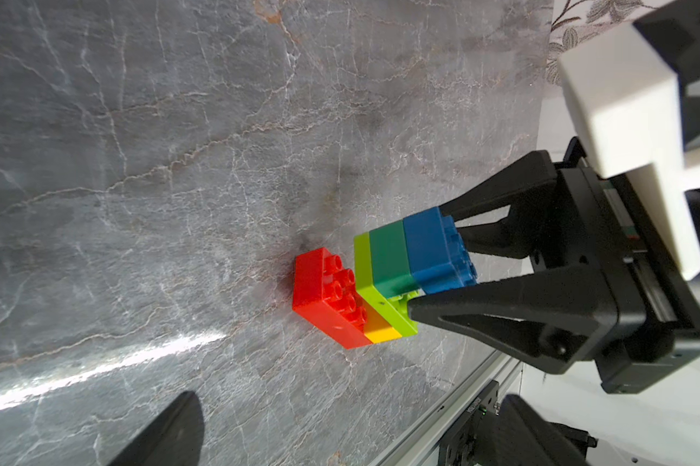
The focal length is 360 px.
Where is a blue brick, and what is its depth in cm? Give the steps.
Position in the image: (439, 258)
Opposite edges: (409, 262), (463, 242)
Apparent span = √((463 - 409)² + (262 - 242)²) = 58 px
Real span ≈ 2.7 cm
Distance from the camera = focal length · real span / apparent span = 360 · 2.7 / 58 = 16.8 cm
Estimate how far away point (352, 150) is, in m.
0.241
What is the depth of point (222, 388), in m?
0.181
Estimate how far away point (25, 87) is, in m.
0.111
